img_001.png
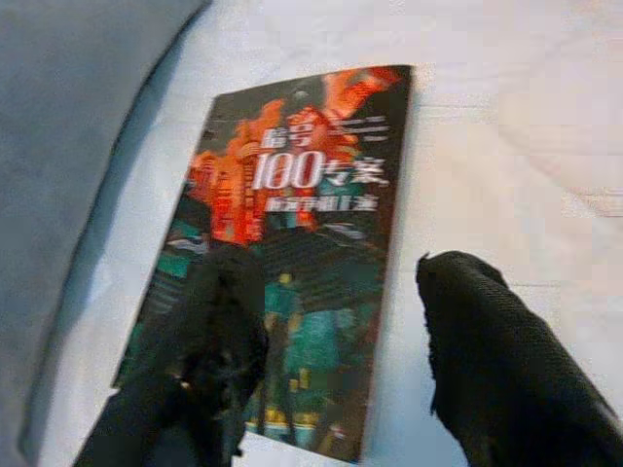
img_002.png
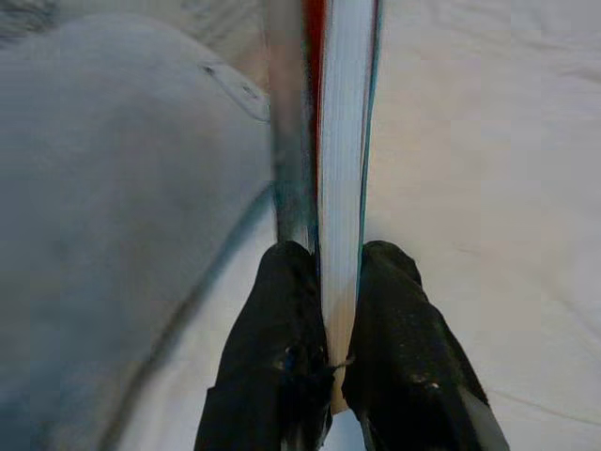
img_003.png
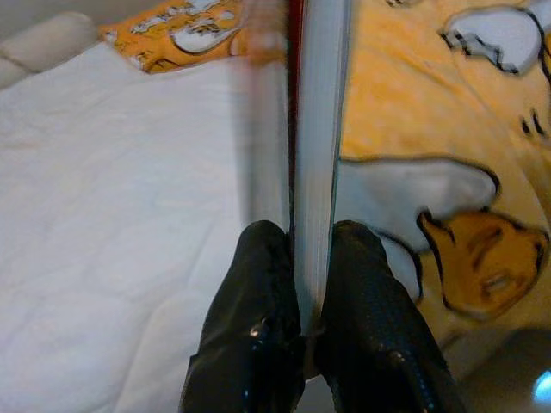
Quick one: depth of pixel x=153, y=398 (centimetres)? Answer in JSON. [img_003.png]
{"value_cm": 31.1}
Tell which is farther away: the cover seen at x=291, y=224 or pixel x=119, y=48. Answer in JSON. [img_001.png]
{"value": "pixel x=119, y=48"}
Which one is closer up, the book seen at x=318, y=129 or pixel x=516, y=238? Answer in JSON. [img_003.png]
{"value": "book seen at x=318, y=129"}
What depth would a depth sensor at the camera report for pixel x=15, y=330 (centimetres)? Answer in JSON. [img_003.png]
{"value_cm": 33.6}
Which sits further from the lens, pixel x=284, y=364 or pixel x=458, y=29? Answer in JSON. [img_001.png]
{"value": "pixel x=458, y=29"}
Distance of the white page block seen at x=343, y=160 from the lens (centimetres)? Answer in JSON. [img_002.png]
{"value_cm": 7.2}
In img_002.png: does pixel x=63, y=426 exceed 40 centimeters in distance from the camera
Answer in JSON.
{"value": false}
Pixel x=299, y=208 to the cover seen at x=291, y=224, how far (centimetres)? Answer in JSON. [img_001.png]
{"value_cm": 1.1}
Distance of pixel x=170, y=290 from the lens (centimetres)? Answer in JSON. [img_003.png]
{"value_cm": 33.5}
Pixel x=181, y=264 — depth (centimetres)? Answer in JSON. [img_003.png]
{"value_cm": 34.8}
